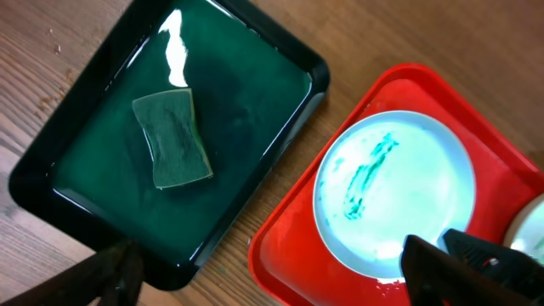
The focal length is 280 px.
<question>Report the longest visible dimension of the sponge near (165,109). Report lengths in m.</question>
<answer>0.088 meters.</answer>
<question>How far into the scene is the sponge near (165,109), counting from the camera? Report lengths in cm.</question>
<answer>25.7 centimeters.</answer>
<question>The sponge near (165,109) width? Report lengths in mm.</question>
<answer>45 millimeters.</answer>
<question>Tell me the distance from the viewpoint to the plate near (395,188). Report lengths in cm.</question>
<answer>31.5 centimeters.</answer>
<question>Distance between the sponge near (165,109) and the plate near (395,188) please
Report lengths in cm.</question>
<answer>26.1 centimeters.</answer>
